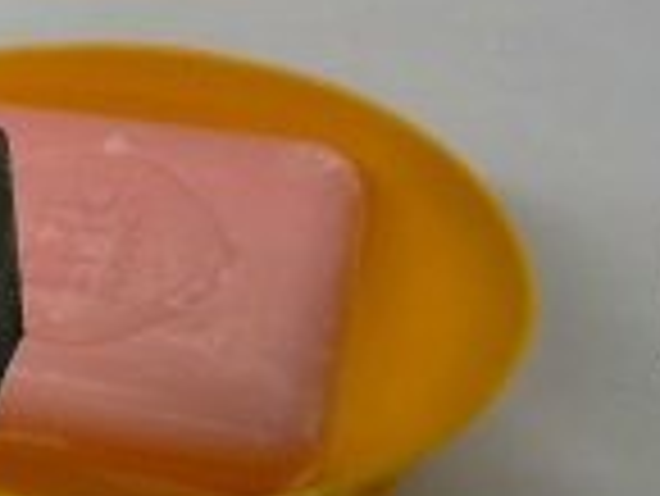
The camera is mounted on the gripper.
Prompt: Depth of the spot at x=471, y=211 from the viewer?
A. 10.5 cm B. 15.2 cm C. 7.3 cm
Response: B.

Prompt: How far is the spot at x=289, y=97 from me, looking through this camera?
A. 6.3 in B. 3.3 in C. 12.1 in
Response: A.

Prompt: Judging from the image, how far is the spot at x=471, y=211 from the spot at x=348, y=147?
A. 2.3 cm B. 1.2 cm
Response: A.

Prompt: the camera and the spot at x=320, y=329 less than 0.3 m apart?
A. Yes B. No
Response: A.

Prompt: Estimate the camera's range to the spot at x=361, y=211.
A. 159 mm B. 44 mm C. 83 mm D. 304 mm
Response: A.

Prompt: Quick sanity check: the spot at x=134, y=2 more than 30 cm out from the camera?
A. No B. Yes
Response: A.

